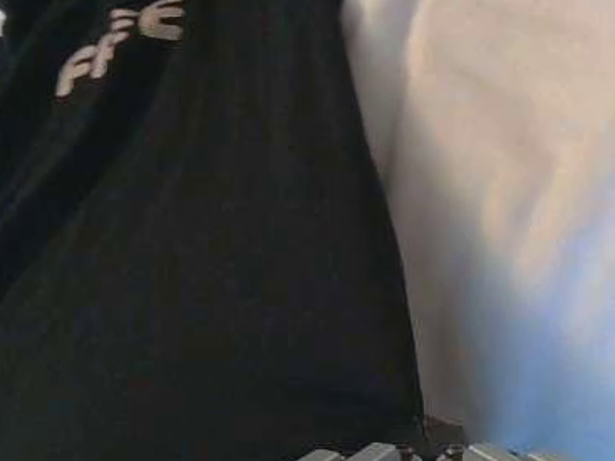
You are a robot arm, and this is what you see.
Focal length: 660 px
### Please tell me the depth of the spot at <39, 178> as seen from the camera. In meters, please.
0.470 meters

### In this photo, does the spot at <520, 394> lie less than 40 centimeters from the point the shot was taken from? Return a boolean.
True

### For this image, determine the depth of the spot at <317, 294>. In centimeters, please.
29.0 centimeters

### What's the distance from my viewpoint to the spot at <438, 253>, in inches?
11.3 inches

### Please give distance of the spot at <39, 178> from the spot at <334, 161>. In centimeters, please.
23.8 centimeters

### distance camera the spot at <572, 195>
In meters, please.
0.264 meters

